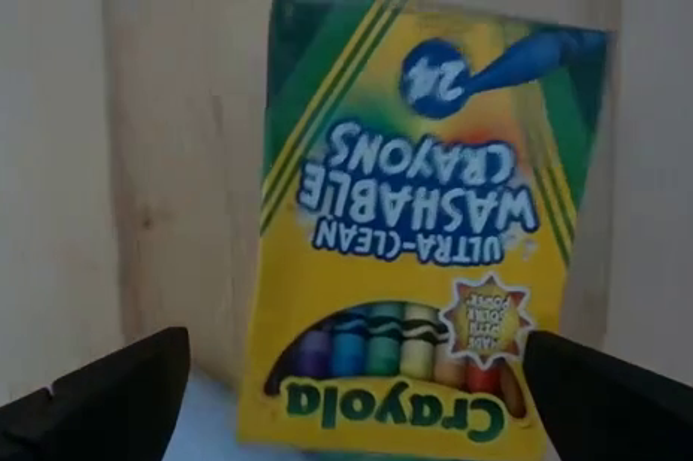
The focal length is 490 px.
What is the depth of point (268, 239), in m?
0.11
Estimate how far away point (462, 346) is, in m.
0.11
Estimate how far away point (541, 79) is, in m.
0.10
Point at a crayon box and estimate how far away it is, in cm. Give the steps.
Position in the image: (433, 103)
Endpoints: (261, 217), (572, 242)
Size in pixels = √((572 - 261)² + (242 - 217)²) = 312 px
Actual size ≈ 7.1 cm
Distance = focal length × actual size / size in pixels = 490 × 7.1 / 312 = 11.2 cm
